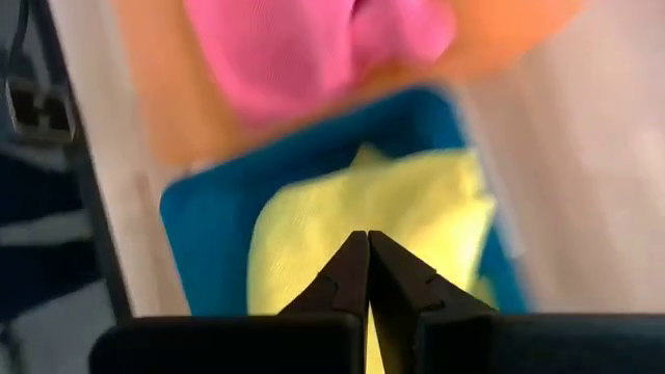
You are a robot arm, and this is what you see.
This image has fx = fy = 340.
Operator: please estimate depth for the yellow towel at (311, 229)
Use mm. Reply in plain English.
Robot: Estimated at 204 mm.
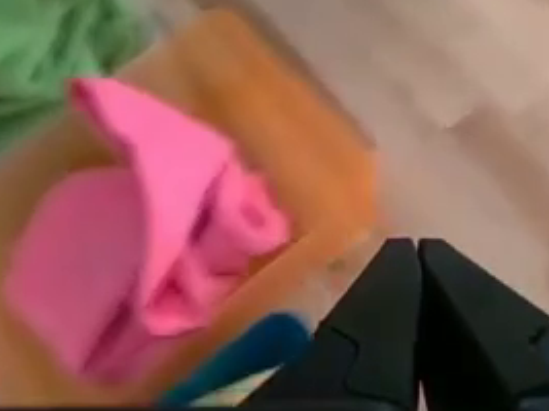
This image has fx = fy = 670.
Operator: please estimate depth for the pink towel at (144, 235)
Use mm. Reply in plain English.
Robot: Estimated at 410 mm.
